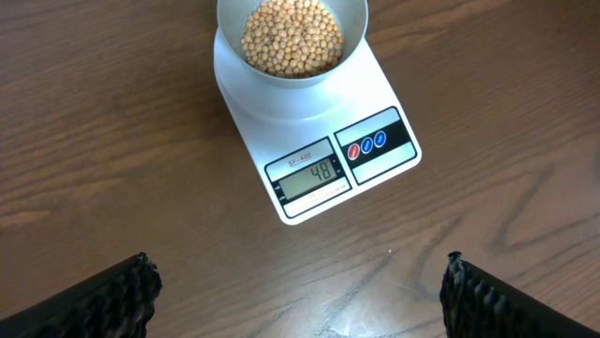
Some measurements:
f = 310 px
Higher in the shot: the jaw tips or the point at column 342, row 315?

In the shot, the jaw tips appear higher than the point at column 342, row 315.

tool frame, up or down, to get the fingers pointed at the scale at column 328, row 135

You'd move down.

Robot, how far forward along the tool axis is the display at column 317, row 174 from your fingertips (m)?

Looks like 0.186 meters.

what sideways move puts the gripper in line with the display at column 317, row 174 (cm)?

It's 1.4 centimeters right.

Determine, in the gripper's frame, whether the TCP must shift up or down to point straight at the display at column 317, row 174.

Move the gripper down.

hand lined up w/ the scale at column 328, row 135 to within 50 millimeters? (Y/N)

Y

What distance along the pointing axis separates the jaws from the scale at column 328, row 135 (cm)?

Close to 20.3 centimeters.

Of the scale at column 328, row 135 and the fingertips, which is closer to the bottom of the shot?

The fingertips are nearer the bottom of the shot than the scale at column 328, row 135.

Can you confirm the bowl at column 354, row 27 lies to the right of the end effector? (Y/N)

Y

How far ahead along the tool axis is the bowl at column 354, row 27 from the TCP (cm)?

Close to 21.5 centimeters.

